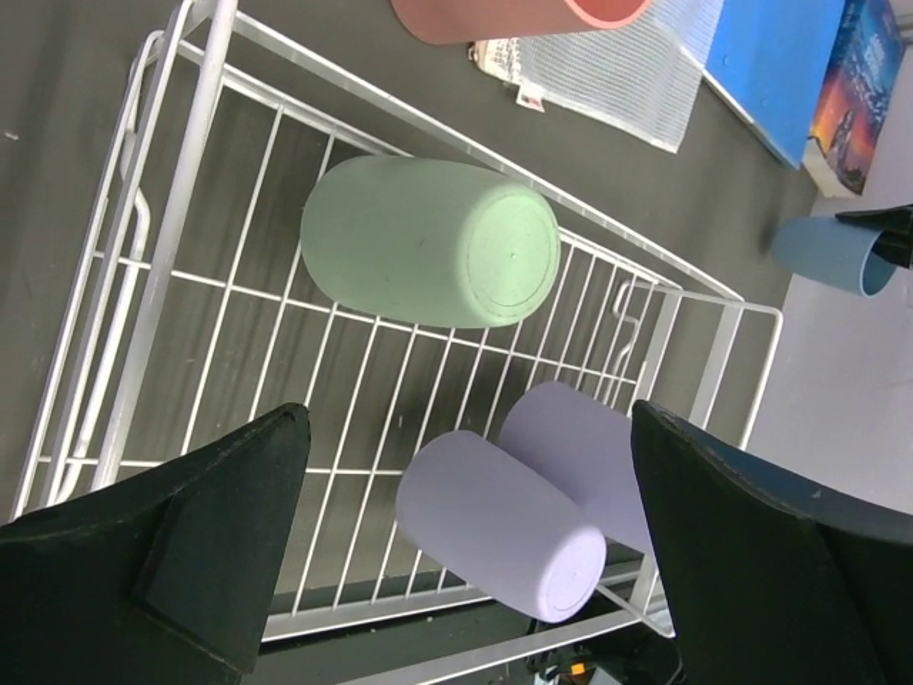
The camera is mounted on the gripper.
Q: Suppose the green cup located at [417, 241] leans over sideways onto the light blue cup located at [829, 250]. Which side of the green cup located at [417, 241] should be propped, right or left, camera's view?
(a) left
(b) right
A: b
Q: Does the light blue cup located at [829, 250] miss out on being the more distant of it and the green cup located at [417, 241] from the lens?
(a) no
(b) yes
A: a
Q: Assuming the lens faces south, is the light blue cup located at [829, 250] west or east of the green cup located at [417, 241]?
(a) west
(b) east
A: a
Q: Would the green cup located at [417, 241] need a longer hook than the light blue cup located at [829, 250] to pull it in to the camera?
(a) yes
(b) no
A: b
